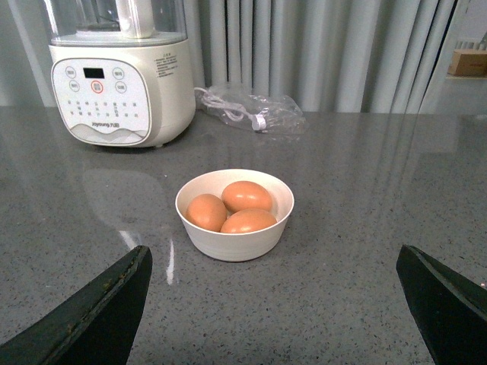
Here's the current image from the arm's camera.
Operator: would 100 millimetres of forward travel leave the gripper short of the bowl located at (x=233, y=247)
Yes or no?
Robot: yes
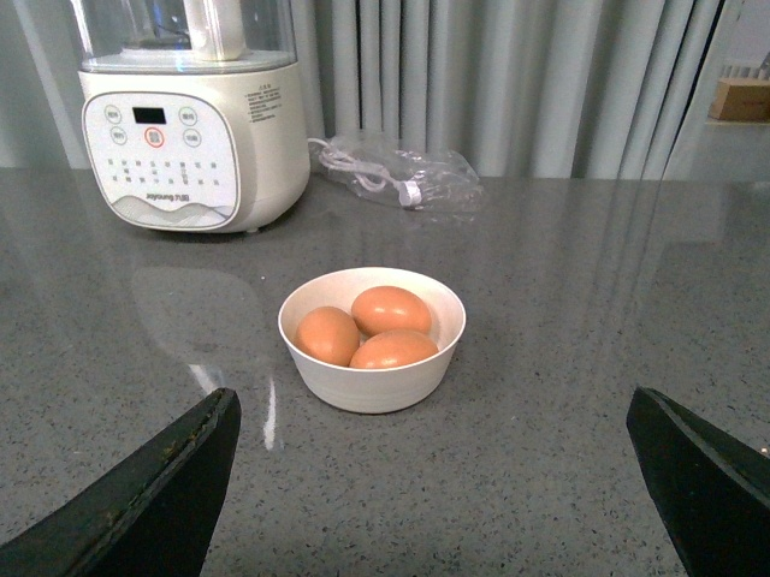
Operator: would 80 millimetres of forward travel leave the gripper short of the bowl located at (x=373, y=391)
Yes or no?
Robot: yes
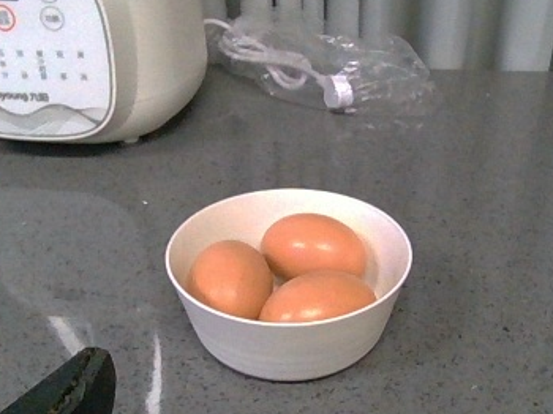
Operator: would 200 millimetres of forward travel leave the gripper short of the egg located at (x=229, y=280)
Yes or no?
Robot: no
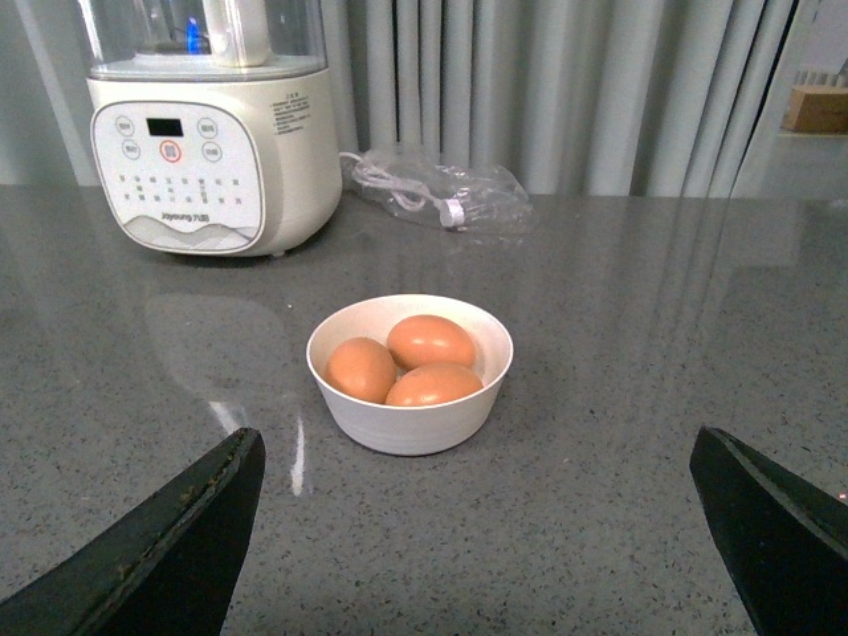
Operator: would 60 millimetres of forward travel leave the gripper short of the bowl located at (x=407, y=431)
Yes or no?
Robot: yes
